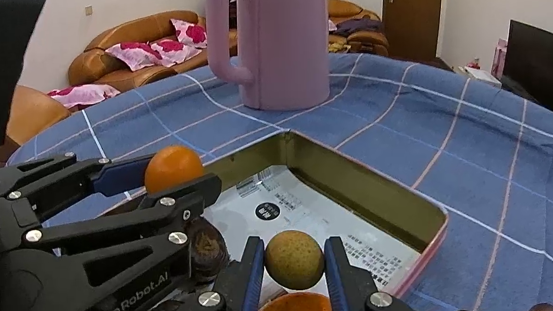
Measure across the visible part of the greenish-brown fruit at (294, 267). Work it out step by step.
Real span ≈ 2.5 cm
Edges: (294, 230), (294, 290)
Span in the image = 290 − 230 = 60 px
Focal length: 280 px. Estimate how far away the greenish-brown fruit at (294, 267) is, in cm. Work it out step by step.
Distance from the camera = focal length × real span / span in the image = 280 × 2.5 / 60 = 11.7 cm
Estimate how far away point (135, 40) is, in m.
2.219
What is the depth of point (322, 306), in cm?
11.9
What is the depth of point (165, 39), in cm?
253.3
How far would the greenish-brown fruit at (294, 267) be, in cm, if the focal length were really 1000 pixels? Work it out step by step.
Distance from the camera = focal length × real span / span in the image = 1000 × 2.5 / 60 = 41.7 cm
